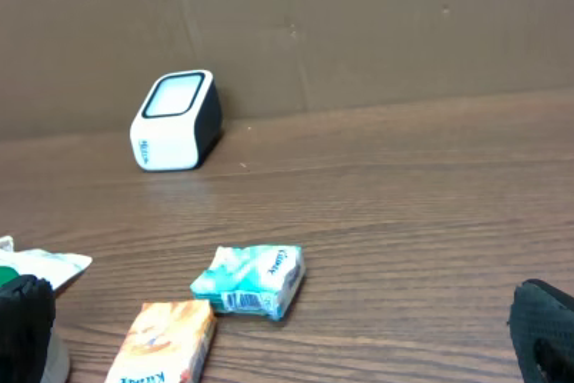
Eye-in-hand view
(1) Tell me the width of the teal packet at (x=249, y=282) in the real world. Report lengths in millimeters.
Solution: 47 millimeters
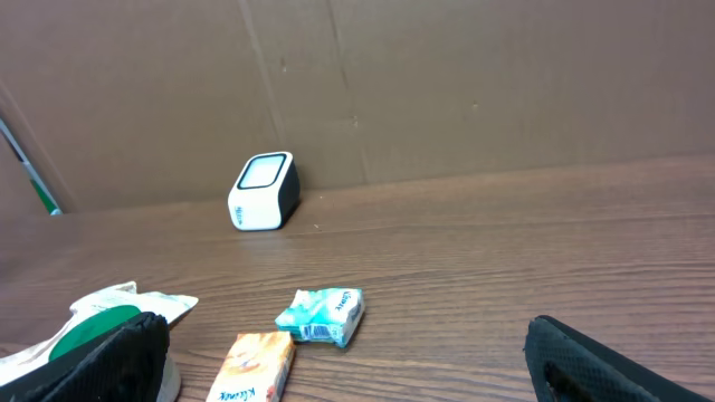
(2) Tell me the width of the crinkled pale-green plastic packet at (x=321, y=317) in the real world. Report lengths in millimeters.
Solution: 69 millimeters
